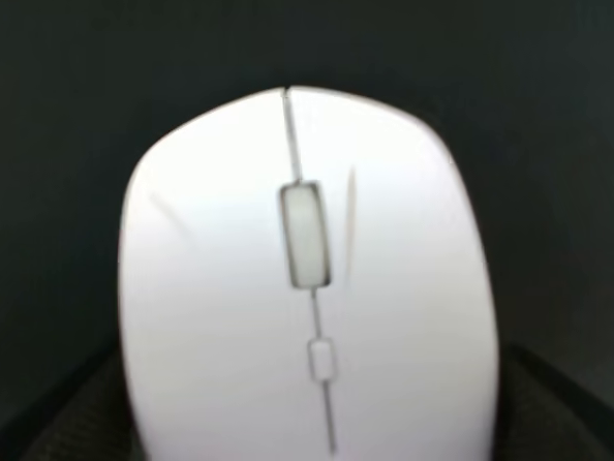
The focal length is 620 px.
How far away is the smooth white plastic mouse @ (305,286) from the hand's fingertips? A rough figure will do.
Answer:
Around 4 centimeters to the smooth white plastic mouse @ (305,286).
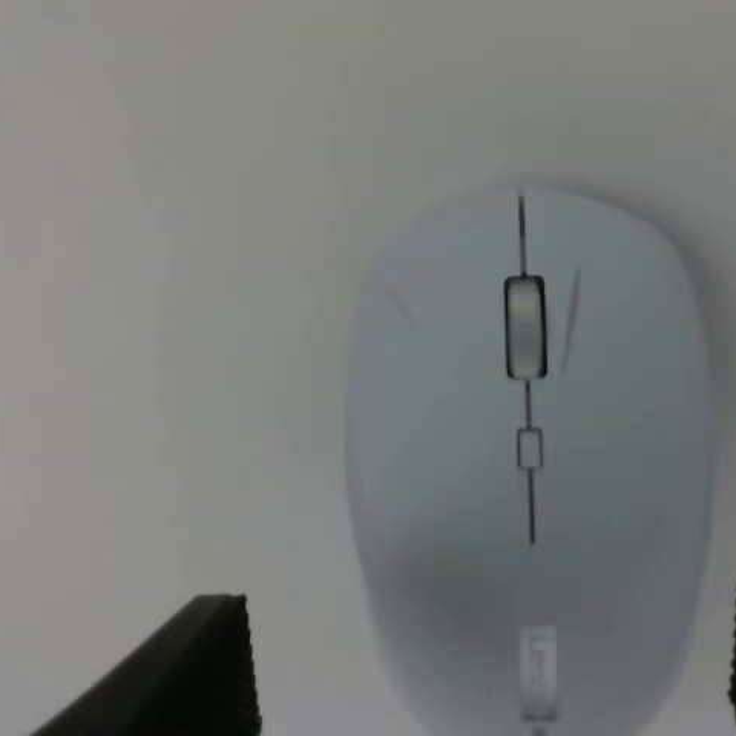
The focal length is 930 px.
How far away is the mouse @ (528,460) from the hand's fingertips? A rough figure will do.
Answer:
Around 2 centimeters to the mouse @ (528,460).
